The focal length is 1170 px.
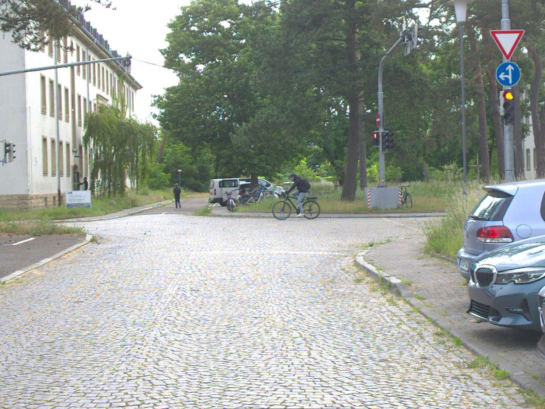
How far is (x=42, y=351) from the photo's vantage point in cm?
1071

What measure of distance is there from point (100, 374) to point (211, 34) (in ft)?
201

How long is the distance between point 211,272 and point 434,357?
375 inches

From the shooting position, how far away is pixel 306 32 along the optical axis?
178 feet

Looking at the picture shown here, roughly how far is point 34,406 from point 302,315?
549 centimetres

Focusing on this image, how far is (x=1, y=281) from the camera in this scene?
19.6 meters

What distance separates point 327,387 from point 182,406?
1334 millimetres

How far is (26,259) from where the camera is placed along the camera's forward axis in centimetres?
2452

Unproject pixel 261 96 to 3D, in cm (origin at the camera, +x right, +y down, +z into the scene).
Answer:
(-62, -617, 6736)

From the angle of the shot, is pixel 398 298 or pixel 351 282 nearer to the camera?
pixel 398 298

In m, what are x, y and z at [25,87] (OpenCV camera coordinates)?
(-12.88, -6.06, 60.79)

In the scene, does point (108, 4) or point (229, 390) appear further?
point (108, 4)

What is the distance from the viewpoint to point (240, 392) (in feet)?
27.5

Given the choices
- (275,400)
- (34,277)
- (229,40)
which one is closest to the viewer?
(275,400)

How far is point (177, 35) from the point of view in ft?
228

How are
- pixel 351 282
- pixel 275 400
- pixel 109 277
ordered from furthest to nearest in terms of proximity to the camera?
pixel 109 277 → pixel 351 282 → pixel 275 400

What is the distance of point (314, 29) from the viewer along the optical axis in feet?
178

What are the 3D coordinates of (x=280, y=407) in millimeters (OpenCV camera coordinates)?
(57, 1360, 7885)

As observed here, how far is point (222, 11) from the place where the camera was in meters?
70.2

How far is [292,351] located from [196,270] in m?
9.93

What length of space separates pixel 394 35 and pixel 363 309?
140 feet

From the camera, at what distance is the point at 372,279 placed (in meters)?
18.0

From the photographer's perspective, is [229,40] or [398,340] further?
[229,40]
